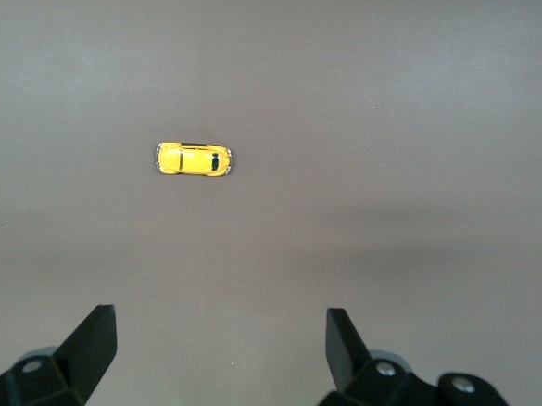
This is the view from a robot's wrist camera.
[INFO] end effector approach offset of the yellow beetle car: 36 cm
[INFO] the yellow beetle car horizontal side vs hand: left
[INFO] the yellow beetle car offset above or below gripper aim (wrist camera): up by 6 cm
